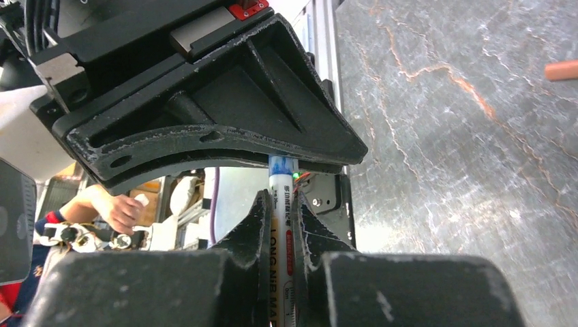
Q: how far away is point <428, 82> from the camera in this shot
Answer in a sentence.
A: Looking through the camera, point <428, 82> is about 300 mm away.
Q: Depth of point <377, 157> from the viewer? Answer in a sentence.
A: Looking through the camera, point <377, 157> is about 337 mm away.
Q: Does point <357, 203> fall at a range of less than 500 mm from the camera? (yes/no)
A: Yes.
Q: How far is point <553, 63> from me, looking through this camera? Answer in a sentence.
A: From the lens, point <553, 63> is about 206 mm away.
Q: How much distance separates the camera from point <41, 14>? Answer in a sentence.
A: The z-distance from the camera to point <41, 14> is 111 mm.
